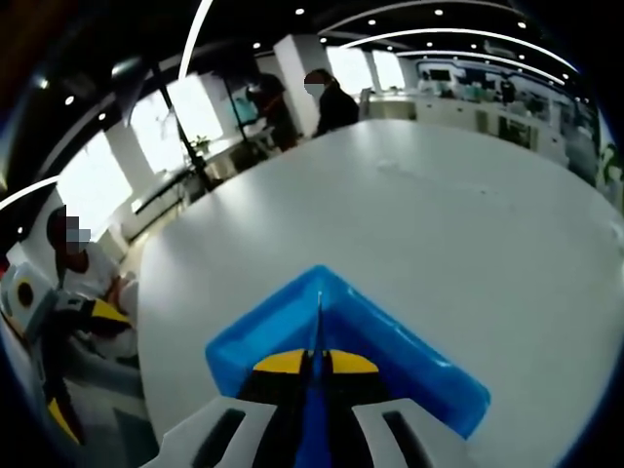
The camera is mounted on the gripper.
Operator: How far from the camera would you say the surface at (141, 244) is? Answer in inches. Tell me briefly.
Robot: About 95.3 inches from the camera.
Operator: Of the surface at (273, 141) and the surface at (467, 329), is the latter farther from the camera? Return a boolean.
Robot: false
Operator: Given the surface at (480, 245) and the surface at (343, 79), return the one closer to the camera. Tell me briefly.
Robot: The surface at (480, 245), it seems.
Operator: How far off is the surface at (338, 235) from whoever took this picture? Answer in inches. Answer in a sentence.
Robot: The depth is 11.0 inches.
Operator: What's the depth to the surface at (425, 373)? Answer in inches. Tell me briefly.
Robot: Roughly 4.3 inches.
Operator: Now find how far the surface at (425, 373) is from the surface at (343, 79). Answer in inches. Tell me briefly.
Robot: Looks like 185.4 inches.
